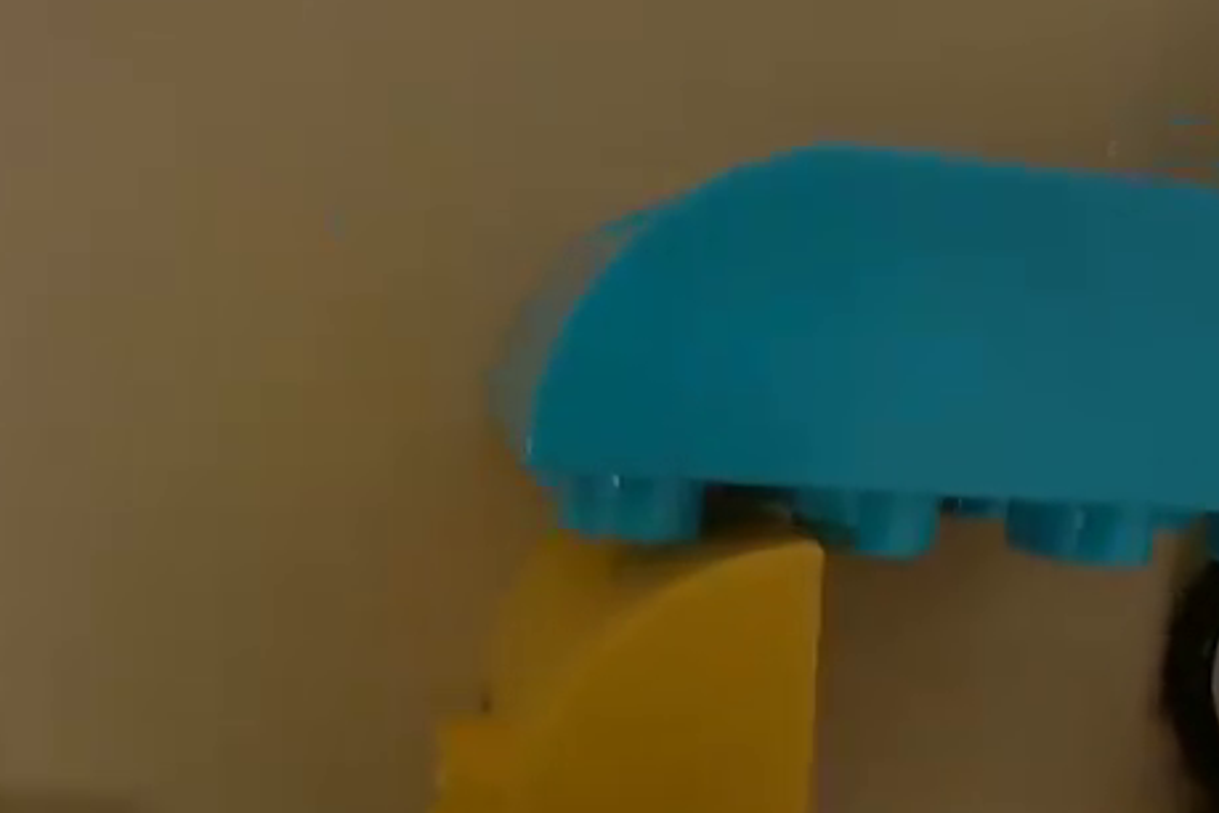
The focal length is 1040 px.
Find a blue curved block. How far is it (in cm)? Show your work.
Location: (1127, 357)
Edge pixels: (947, 496), (968, 159)
Size in pixels = √((968 - 947)² + (496 - 159)²) = 338 px
Actual size ≈ 2.1 cm
Distance from the camera = focal length × actual size / size in pixels = 1040 × 2.1 / 338 = 6.5 cm
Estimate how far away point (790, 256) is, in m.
0.063
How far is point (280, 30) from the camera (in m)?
0.084
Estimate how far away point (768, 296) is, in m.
0.064
